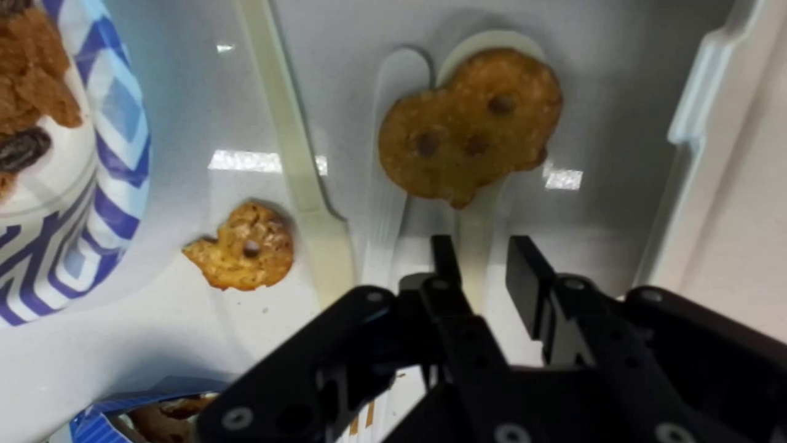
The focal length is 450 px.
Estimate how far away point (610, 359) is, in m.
0.09
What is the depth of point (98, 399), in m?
0.21
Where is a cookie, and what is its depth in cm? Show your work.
Position in the image: (244, 260)
Opposite edges: (223, 224), (270, 285)
Apparent size = sqrt((270 - 223)^2 + (285 - 224)^2) = 77 px
Actual size ≈ 2.9 cm
Distance = focal length * actual size / apparent size = 450 * 2.9 / 77 = 16.9 cm
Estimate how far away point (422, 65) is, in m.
0.14
